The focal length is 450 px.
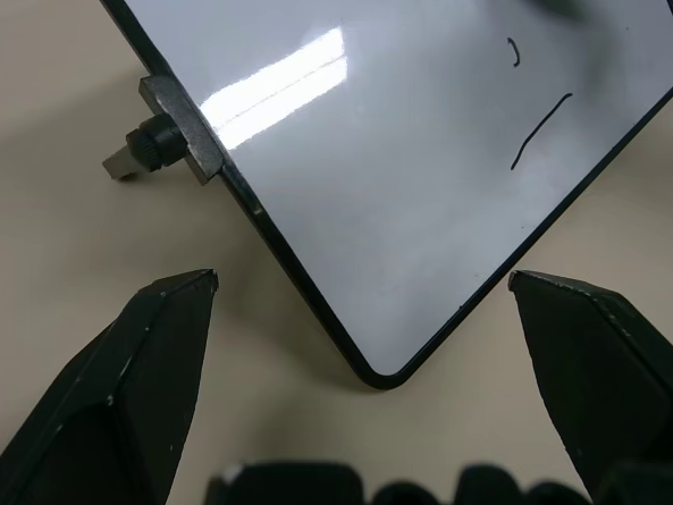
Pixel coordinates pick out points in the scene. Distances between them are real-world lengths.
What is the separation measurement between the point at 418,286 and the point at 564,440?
0.256 ft

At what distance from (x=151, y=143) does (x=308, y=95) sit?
0.052 meters

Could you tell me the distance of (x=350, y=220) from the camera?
0.146 metres

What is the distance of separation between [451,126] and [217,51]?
88mm

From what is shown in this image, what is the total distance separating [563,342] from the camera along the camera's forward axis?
84mm

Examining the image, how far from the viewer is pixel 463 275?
0.165 m

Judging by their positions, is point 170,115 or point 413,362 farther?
point 413,362

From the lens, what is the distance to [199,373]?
0.302 ft

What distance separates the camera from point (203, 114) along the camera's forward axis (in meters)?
0.126

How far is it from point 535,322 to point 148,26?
0.125 m

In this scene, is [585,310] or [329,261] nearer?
[585,310]

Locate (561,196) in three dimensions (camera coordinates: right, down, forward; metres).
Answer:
(0.098, -0.024, 0.196)

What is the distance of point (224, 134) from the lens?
0.422 ft

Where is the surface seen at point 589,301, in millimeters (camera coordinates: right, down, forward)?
(43, 8, 77)

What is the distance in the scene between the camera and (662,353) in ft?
0.217

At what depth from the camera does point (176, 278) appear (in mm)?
92

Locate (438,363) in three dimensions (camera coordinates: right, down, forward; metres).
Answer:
(0.038, 0.041, 0.166)

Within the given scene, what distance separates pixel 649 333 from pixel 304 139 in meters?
0.104

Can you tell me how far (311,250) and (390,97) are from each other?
6.3 cm

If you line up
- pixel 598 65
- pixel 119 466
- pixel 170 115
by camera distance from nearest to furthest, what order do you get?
pixel 119 466, pixel 170 115, pixel 598 65

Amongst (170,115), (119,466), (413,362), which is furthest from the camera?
(413,362)

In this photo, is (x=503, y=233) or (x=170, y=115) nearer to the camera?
(x=170, y=115)

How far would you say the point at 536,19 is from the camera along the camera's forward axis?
7.59 inches
